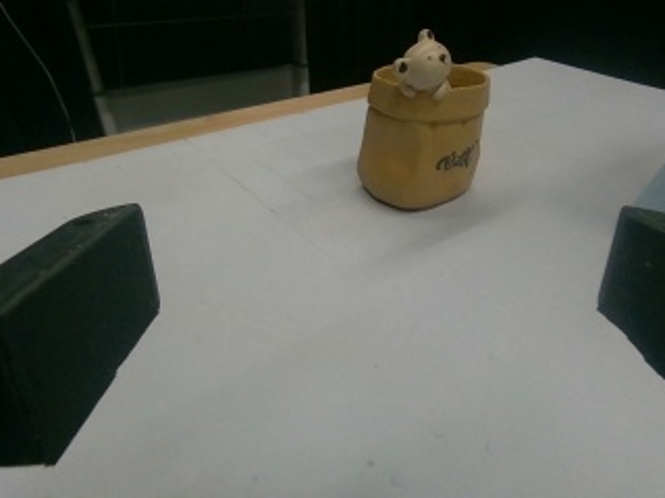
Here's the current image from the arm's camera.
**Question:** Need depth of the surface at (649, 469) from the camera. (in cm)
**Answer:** 15.1 cm

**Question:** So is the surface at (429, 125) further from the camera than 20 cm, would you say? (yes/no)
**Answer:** yes

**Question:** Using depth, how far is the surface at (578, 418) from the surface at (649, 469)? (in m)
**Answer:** 0.026 m

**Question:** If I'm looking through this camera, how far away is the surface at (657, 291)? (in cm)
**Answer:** 7.6 cm

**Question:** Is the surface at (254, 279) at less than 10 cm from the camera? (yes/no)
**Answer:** no

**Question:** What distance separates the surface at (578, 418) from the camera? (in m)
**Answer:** 0.168 m

